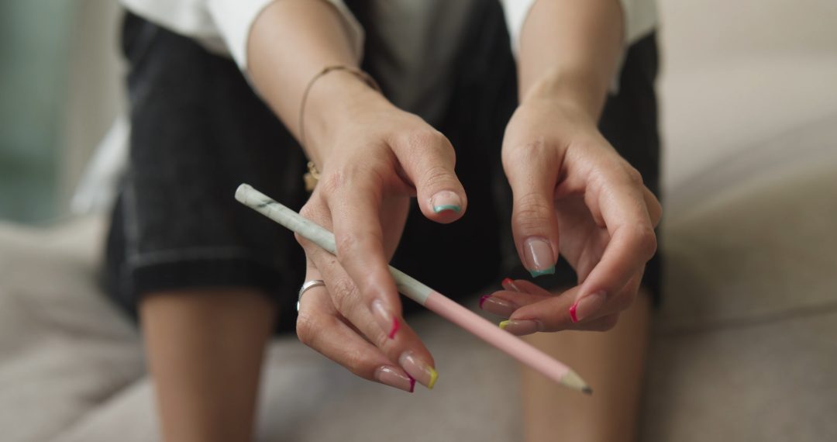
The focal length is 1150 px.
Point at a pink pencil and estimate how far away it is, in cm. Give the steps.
Pixel: (421, 295)
Endpoints: (238, 189), (592, 390)
Size in pixels = √((592 − 238)² + (390 − 189)²) = 407 px
Actual size ≈ 16.9 cm
Depth = focal length × actual size ÷ size in pixels = 1150 × 16.9 ÷ 407 = 47.8 cm
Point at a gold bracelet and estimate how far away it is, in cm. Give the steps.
Pixel: (351, 70)
Endpoints: (305, 188), (344, 66)
Size in pixels = √((344 − 305)² + (188 − 66)²) = 128 px
Actual size ≈ 6.5 cm
Depth = focal length × actual size ÷ size in pixels = 1150 × 6.5 ÷ 128 = 58.4 cm
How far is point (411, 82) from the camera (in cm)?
73.6
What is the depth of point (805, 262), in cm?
76.2
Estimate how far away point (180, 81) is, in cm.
77.1
